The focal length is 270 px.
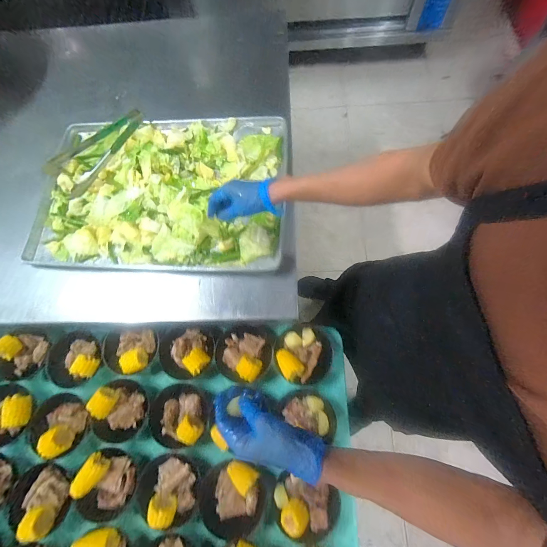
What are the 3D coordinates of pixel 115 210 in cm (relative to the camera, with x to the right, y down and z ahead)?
(-39.2, -15.6, 68.2)

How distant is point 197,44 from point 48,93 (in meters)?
0.832

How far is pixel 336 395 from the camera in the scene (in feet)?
2.114

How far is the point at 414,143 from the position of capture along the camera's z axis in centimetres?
181.3

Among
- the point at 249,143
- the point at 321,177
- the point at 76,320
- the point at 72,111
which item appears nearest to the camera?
the point at 321,177

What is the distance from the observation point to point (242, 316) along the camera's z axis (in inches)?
24.84

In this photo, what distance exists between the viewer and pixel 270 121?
0.762 m

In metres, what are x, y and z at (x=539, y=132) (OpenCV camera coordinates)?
(0.161, -0.086, 0.166)

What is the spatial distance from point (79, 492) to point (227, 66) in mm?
2039

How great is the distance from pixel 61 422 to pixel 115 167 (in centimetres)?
63.1

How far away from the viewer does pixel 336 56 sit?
6.196 ft

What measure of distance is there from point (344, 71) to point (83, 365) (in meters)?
2.308

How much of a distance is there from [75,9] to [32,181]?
1640 millimetres

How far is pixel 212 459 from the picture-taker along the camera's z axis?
63.0cm

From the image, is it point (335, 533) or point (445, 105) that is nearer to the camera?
point (335, 533)

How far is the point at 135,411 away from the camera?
0.659m

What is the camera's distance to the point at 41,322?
63.2 cm

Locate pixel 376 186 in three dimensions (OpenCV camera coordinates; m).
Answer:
(0.164, -0.138, 0.434)

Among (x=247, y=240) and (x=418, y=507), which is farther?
(x=247, y=240)

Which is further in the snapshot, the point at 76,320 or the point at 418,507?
the point at 76,320

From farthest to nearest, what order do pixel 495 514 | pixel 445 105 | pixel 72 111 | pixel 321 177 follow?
pixel 445 105, pixel 72 111, pixel 321 177, pixel 495 514

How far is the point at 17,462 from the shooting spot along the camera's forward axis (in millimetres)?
651

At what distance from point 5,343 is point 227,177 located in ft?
2.295
